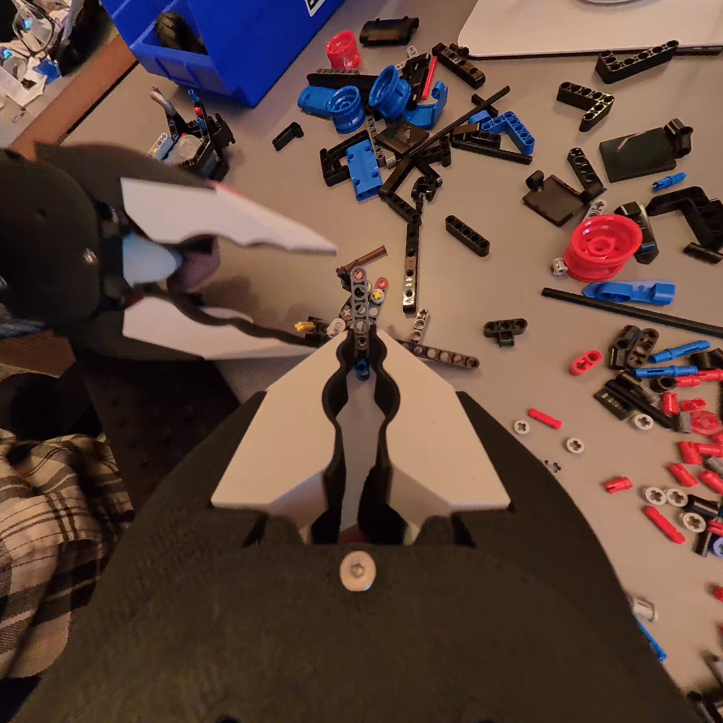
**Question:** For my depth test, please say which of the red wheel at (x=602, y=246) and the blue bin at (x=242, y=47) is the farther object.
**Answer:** blue bin

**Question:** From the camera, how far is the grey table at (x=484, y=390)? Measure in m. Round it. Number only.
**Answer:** 0.18

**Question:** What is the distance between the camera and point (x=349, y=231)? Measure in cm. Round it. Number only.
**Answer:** 25

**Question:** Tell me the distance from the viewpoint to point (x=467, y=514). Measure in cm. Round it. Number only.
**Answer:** 6

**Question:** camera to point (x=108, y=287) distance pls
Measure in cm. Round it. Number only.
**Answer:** 15

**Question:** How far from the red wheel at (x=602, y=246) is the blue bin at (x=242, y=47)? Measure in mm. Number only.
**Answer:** 381

